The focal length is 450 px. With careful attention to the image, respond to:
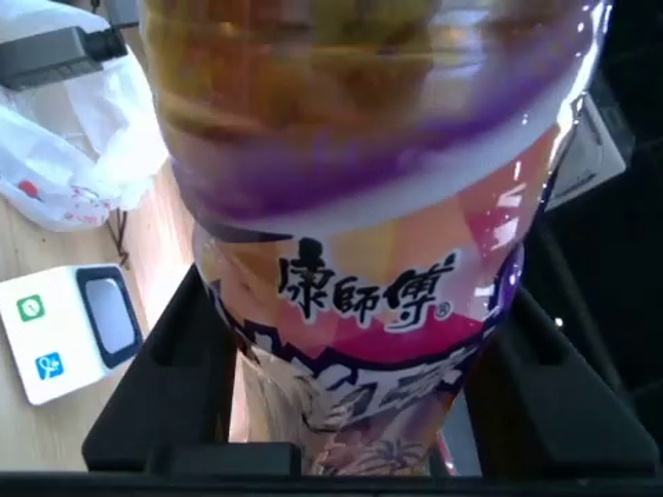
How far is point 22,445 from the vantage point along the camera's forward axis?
317 millimetres

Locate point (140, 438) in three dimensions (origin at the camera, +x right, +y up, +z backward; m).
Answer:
(-0.029, -0.029, -0.067)

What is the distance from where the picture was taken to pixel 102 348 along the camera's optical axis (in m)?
0.362

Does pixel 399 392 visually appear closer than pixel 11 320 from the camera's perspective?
Yes

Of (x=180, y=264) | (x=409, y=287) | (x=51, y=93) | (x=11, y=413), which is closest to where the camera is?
(x=409, y=287)

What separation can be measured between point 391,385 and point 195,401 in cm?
3.3

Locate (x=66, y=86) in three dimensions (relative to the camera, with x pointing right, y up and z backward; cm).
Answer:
(-36.2, 22.2, -60.5)

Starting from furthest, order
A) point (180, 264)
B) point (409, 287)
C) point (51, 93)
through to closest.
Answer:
point (180, 264) > point (51, 93) > point (409, 287)

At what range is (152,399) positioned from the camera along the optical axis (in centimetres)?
7.3

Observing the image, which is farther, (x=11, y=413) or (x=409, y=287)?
(x=11, y=413)

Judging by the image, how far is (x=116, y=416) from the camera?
0.229 feet

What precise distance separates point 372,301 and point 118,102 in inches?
26.46

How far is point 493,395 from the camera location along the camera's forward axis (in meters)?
0.086

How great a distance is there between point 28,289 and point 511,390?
1.213ft

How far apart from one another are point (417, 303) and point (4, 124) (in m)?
0.443

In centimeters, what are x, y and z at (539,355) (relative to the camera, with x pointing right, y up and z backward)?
(3.8, -2.0, -8.5)

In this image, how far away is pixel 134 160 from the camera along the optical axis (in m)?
0.610

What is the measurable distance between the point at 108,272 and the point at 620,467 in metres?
0.433

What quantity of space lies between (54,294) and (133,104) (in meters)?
0.375

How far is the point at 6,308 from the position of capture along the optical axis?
0.331 m

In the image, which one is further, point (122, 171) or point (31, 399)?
point (122, 171)

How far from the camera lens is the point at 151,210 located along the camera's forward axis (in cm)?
81.5

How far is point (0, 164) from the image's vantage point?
0.382m
